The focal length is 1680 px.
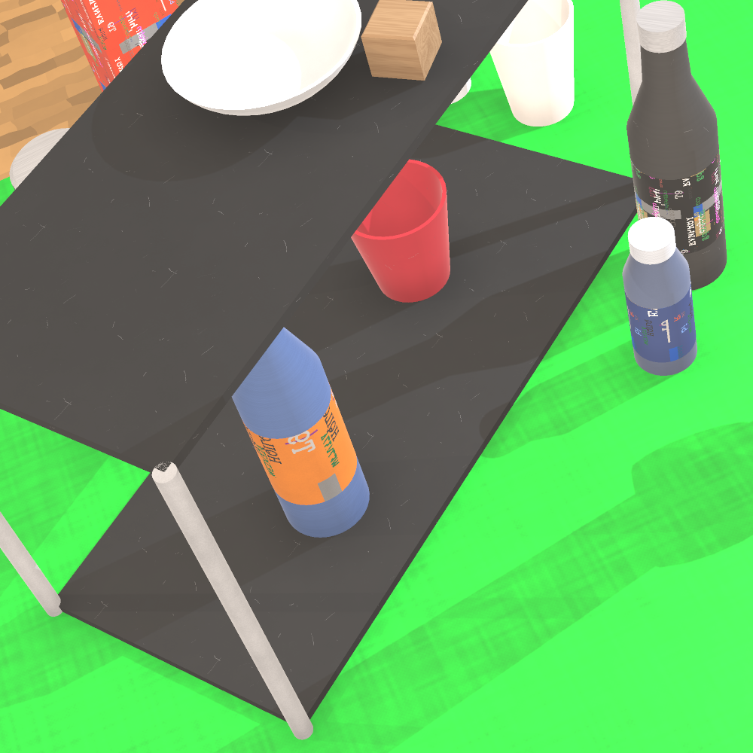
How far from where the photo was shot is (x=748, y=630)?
103.5cm

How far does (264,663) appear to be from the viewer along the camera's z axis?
977mm

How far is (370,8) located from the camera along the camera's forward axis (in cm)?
102.8

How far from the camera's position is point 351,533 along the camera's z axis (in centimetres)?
113.3

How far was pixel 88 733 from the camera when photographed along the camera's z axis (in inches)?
42.86

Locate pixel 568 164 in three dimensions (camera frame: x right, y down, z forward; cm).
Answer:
(15.0, -16.5, 130.4)

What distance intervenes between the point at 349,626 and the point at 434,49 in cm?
37.3

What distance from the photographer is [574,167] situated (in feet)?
4.267

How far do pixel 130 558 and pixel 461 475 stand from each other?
23.6cm

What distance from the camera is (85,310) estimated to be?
3.017 feet

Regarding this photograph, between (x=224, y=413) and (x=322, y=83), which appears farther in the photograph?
(x=224, y=413)

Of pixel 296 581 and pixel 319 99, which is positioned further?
pixel 296 581

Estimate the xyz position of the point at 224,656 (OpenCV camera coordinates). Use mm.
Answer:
(-100, 183, 1094)

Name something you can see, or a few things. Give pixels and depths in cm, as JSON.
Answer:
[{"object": "cup", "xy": [539, 63], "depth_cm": 128.5}]

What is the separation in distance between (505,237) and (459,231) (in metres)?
0.037

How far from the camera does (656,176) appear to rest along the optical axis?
3.693 feet

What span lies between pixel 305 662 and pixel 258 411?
0.563 ft

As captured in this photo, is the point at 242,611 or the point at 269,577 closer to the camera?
the point at 242,611
